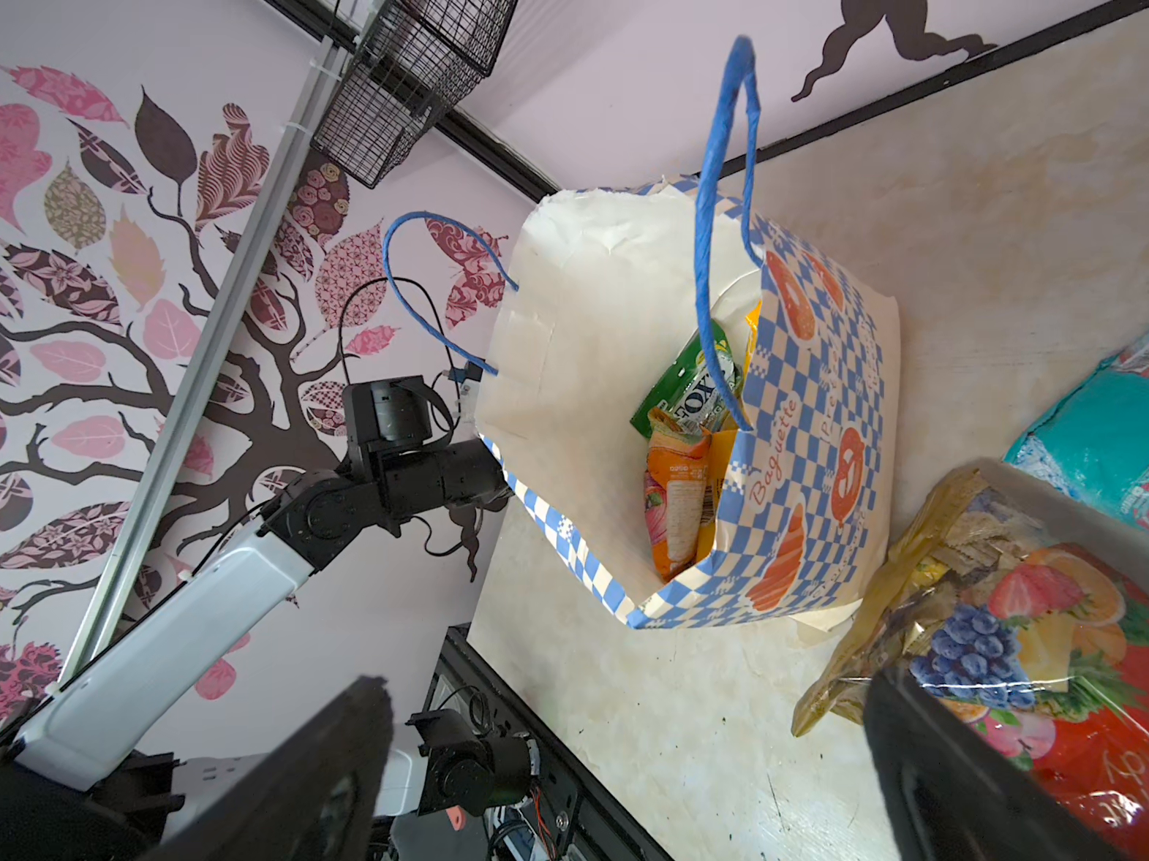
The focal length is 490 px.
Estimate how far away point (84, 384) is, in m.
0.546
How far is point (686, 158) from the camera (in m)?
0.734
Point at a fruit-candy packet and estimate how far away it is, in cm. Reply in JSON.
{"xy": [1019, 628], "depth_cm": 25.5}
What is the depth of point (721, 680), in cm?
45.1
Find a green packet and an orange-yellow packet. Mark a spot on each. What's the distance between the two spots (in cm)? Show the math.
Green packet: at (682, 394), depth ≈ 51.9 cm
Orange-yellow packet: at (678, 449), depth ≈ 43.5 cm
Offset in the image plane ≈ 5.1 cm
Depth offset = 51.9 - 43.5 = 8.4 cm
Distance = sqrt(offset in the image plane^2 + depth offset^2) = sqrt(5.1^2 + 8.4^2) = 9.8 cm
